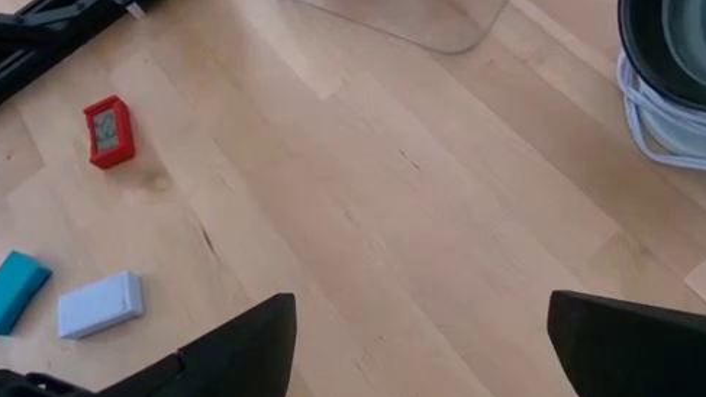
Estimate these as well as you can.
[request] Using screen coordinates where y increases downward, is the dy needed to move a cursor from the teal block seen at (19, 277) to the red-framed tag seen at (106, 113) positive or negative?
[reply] negative
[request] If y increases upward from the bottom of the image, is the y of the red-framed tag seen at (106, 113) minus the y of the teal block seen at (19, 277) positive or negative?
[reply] positive
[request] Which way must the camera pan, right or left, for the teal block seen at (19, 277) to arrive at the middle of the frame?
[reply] left
